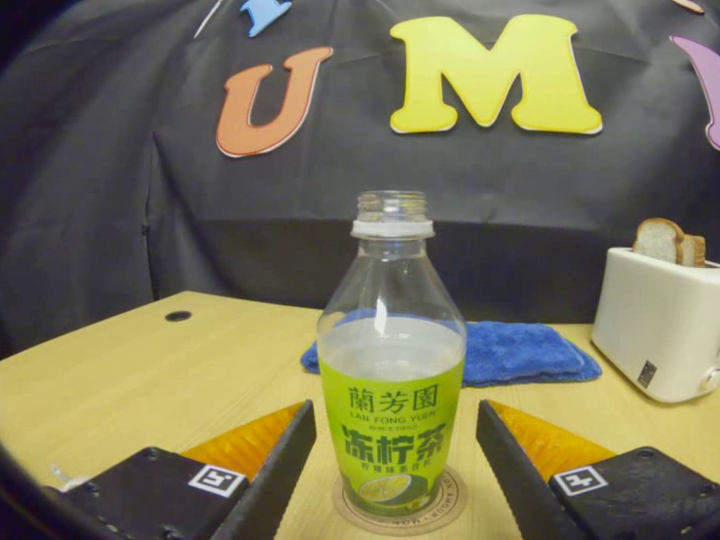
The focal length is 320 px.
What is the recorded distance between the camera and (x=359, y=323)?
11.7cm

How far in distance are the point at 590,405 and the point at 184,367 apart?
50.2 centimetres

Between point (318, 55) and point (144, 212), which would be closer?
point (318, 55)

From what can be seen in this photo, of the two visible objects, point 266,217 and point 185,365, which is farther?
point 266,217

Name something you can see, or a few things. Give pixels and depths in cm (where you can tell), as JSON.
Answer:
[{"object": "folded blue towel", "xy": [513, 351], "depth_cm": 34.5}, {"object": "round coaster", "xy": [404, 522]}, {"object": "white toaster", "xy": [674, 321]}]

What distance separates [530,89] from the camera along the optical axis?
0.37 meters

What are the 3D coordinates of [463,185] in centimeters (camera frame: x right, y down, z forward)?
(16.0, -15.2, 45.8)

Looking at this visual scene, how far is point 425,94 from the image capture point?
1.505 ft

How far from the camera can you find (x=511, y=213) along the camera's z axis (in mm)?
429

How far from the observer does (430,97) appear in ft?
1.50

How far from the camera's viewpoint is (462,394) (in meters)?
0.30

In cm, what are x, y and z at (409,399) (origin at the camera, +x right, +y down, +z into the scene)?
(1.7, 5.5, 10.8)

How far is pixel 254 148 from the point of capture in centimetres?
65.0

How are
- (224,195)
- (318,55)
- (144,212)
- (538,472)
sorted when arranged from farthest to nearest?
1. (144,212)
2. (224,195)
3. (318,55)
4. (538,472)

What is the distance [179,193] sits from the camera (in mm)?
782

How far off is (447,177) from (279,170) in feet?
1.16

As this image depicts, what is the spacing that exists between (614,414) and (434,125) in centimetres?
53.4

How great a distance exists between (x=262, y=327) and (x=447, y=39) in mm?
693
